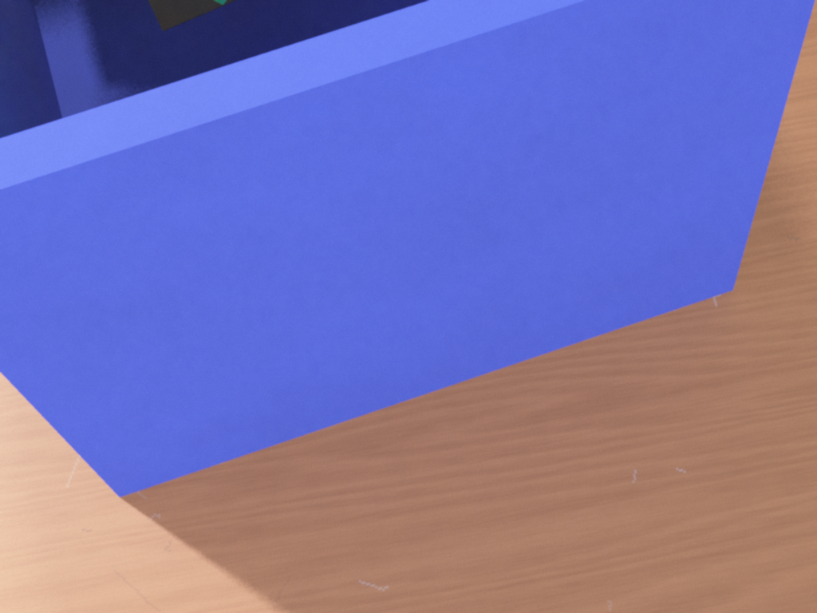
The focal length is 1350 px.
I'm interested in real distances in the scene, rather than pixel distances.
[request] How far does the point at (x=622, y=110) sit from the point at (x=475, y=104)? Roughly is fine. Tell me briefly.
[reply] Around 4 centimetres.
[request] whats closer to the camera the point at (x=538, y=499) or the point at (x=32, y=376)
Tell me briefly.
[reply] It looks like the point at (x=32, y=376) is nearer.
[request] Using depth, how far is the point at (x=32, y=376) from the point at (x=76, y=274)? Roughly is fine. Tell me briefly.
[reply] Looks like 5 centimetres.
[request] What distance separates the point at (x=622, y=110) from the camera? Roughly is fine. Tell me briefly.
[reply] Its depth is about 31 centimetres.
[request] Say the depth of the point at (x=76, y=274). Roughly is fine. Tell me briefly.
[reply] Close to 30 centimetres.
